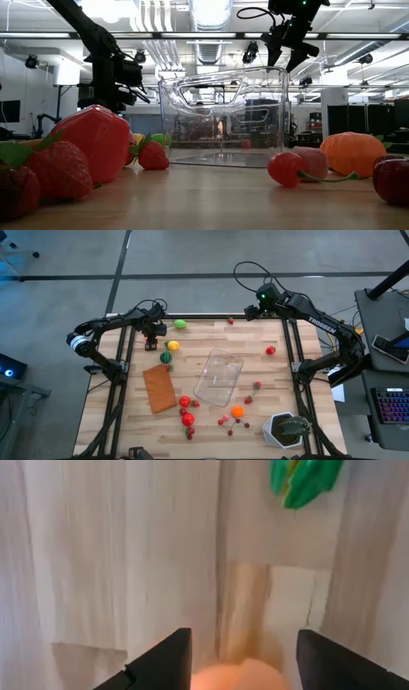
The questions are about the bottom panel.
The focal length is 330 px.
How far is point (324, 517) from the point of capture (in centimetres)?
13.2

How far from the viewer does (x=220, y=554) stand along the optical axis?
142mm

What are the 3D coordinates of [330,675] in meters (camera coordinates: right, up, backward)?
(0.031, -0.025, -0.081)

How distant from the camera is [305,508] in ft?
0.432

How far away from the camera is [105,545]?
0.148m

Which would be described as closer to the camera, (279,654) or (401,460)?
(401,460)

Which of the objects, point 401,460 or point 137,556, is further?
point 137,556

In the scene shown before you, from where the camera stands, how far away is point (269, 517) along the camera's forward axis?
0.135 metres

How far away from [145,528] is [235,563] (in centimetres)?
4.1

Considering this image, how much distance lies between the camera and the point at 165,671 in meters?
0.073

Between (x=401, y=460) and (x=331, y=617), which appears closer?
(x=401, y=460)

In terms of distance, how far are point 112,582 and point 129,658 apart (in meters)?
0.039

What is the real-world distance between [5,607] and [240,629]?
0.377 ft

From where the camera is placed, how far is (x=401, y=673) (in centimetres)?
14.6

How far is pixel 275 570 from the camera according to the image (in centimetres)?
14.0

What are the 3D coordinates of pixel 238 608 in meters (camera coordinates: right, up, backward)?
(0.015, -0.015, -0.147)

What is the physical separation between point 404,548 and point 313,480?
55 millimetres

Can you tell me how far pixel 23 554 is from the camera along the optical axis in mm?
154

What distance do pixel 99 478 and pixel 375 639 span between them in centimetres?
13.8

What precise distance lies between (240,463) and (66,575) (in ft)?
0.303

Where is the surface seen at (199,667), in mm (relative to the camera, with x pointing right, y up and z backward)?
(-2, -45, -159)
